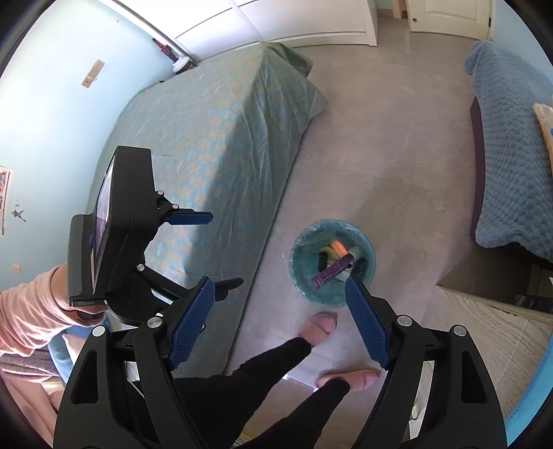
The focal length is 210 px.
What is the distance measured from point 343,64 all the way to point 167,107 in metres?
1.02

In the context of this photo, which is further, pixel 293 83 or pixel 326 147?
pixel 326 147

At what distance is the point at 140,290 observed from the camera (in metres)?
0.13

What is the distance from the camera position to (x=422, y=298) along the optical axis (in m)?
0.65

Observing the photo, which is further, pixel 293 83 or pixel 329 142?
pixel 329 142

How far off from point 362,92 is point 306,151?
0.47 meters

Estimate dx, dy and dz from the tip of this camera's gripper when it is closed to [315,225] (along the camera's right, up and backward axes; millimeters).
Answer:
(103, 40, -481)

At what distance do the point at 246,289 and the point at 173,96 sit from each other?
3.267 ft

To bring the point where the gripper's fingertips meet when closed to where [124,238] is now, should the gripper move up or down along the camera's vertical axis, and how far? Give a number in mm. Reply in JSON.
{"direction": "up", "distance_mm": 30}

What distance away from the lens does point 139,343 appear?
0.06 metres

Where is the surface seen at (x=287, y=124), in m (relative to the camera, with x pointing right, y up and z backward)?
(0.032, 0.418, -0.800)

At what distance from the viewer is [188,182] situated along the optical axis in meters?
0.60

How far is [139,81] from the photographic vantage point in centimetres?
129.9

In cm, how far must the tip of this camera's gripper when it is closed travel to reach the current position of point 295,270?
51.0

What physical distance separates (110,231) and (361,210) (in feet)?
2.77

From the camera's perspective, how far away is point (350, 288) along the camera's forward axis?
10.8cm

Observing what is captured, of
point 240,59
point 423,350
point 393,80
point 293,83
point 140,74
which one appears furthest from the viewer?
point 140,74

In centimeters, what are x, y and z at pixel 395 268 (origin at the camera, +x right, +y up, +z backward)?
(44.6, -15.9, -71.8)

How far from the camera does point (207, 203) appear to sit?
1.955 feet

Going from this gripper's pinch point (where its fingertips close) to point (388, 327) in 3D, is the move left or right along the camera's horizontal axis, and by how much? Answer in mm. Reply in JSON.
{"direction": "right", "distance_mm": 43}

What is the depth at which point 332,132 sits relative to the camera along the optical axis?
0.92m

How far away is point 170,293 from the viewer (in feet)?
0.50

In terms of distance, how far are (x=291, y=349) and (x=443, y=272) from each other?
2.112 ft

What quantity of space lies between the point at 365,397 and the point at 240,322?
700 mm

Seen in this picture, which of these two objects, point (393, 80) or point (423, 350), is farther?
point (393, 80)

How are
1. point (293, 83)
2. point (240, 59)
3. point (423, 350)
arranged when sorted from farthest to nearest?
point (293, 83) > point (240, 59) > point (423, 350)

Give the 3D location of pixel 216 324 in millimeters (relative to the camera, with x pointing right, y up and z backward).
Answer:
(-250, -391, -759)
